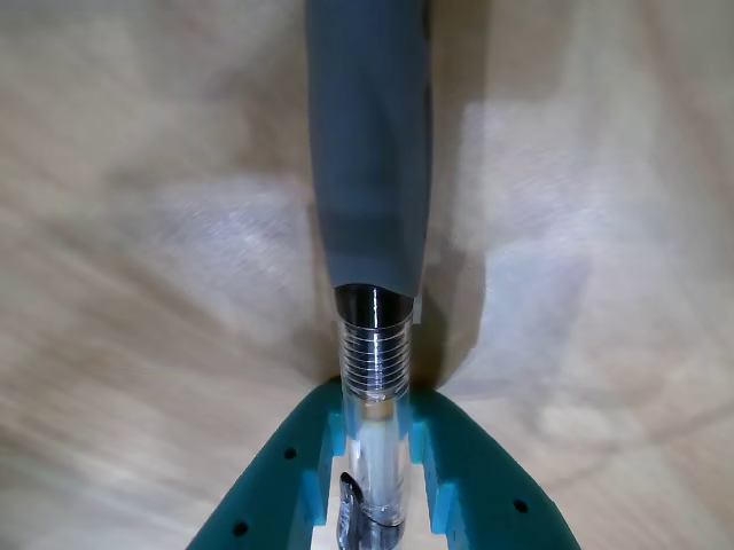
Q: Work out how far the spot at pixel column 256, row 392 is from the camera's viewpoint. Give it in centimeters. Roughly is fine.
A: It's about 13 centimeters away.
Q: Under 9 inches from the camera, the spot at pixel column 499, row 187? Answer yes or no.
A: Yes
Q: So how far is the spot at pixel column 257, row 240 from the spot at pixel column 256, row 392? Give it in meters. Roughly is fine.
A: Estimated: 0.06 meters.
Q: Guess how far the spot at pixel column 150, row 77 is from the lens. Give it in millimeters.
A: It's about 86 millimeters away.
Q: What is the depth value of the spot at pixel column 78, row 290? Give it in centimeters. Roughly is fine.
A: Estimated at 12 centimeters.
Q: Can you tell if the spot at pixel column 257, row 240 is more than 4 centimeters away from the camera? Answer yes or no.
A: Yes
